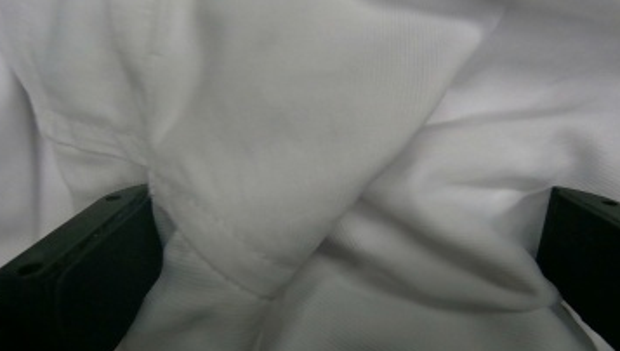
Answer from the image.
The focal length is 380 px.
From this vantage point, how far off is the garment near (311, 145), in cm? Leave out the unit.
8.6
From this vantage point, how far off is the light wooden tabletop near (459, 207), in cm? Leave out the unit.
light wooden tabletop not found
